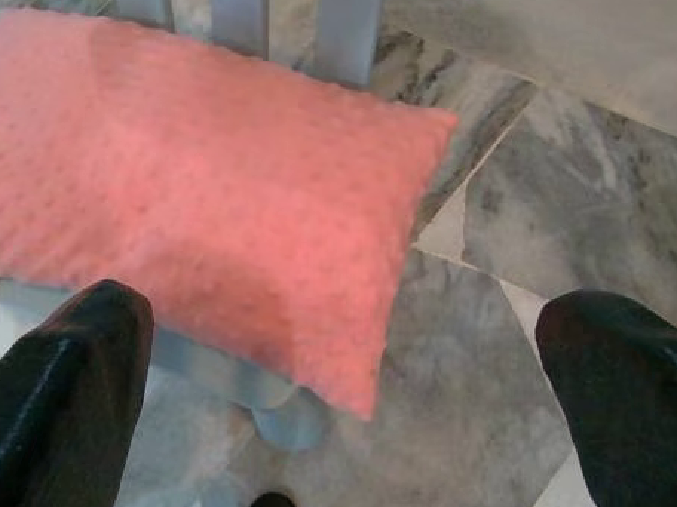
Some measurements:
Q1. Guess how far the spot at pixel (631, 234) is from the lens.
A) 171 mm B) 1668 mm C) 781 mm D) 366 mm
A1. C

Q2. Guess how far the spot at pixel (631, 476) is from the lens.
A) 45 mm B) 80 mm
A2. B

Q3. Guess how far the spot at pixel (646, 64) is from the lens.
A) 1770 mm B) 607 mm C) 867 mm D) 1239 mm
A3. C

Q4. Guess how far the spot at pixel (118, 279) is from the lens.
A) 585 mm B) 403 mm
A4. B

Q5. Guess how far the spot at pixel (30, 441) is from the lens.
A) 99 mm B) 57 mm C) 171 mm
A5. B

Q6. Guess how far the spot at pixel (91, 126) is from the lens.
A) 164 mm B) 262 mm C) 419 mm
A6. C

